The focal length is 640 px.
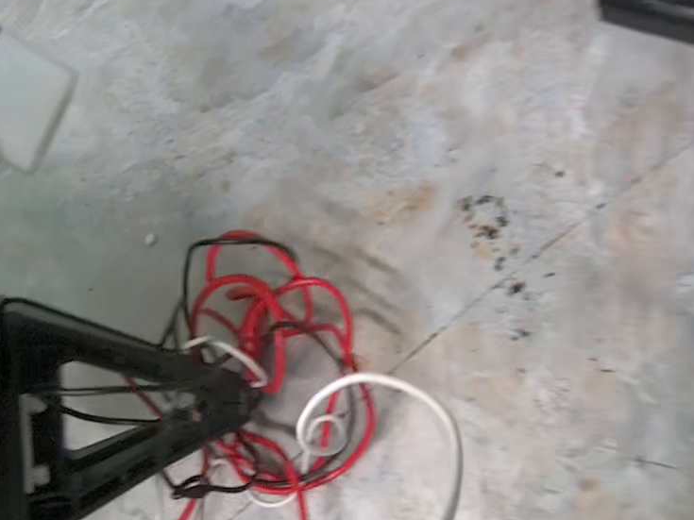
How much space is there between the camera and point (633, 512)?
0.168m

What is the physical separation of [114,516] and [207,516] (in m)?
0.051

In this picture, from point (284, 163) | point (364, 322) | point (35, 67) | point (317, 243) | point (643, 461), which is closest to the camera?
point (643, 461)

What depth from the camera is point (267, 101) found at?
30.9cm

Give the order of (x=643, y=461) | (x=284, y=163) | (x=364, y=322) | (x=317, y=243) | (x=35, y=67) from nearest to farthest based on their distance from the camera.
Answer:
(x=643, y=461)
(x=35, y=67)
(x=364, y=322)
(x=317, y=243)
(x=284, y=163)

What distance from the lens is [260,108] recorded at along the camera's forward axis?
1.017 ft

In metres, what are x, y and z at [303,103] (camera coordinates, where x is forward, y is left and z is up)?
(0.296, 0.016, 0.062)

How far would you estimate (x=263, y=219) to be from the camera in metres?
0.286

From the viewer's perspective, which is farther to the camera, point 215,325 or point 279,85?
point 279,85

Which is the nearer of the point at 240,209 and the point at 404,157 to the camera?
the point at 404,157

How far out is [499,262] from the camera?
0.219m

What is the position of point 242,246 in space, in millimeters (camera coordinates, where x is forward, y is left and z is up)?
(287, 43, 3)

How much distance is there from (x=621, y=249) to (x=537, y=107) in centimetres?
6.2

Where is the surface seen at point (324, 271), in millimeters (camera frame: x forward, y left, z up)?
(259, 7, -6)

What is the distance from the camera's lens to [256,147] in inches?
11.93

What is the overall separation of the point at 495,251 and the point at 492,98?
58 millimetres

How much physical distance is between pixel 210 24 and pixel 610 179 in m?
0.225

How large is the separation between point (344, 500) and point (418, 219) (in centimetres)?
10.1

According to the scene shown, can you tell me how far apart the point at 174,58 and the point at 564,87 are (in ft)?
0.689

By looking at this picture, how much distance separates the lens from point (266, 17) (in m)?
0.329

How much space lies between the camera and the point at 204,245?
11.79 inches

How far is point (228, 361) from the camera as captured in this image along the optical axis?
268 mm

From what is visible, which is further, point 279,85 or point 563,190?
point 279,85
